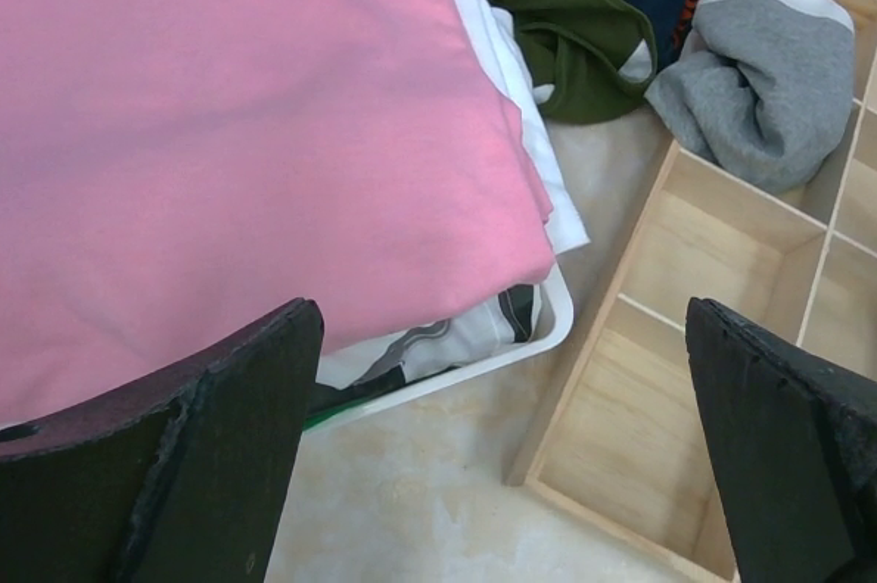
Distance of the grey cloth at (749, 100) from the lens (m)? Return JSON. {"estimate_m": 0.393}
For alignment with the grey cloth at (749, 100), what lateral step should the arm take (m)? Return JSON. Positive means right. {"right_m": 0.153}
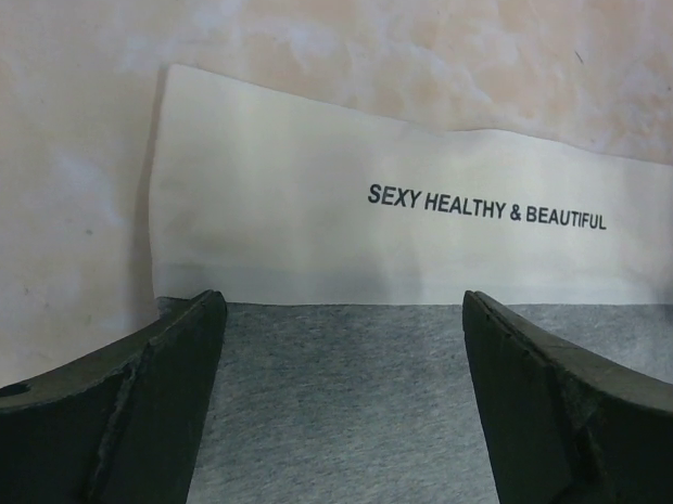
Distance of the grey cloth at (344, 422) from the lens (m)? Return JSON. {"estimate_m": 0.171}
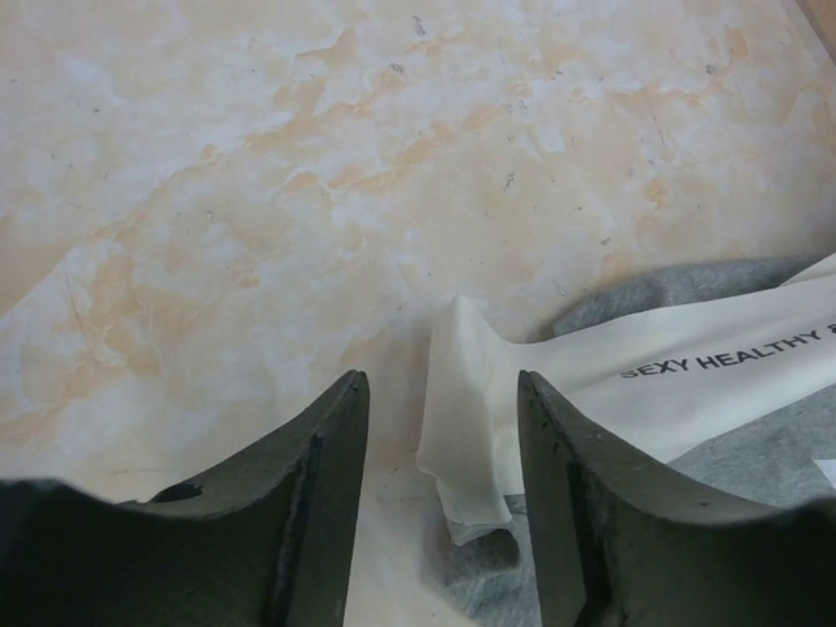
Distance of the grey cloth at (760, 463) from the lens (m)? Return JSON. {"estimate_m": 0.234}
